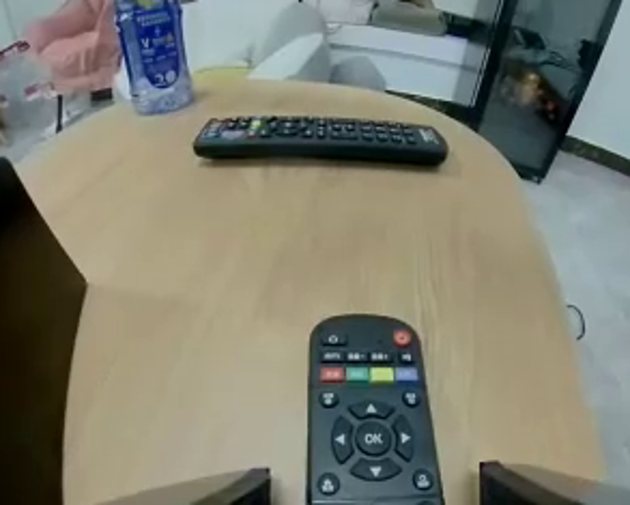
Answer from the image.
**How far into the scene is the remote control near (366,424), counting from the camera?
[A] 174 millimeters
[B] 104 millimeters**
B

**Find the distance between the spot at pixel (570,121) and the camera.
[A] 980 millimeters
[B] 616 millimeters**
A

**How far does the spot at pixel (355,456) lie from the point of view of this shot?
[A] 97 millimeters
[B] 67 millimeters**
A

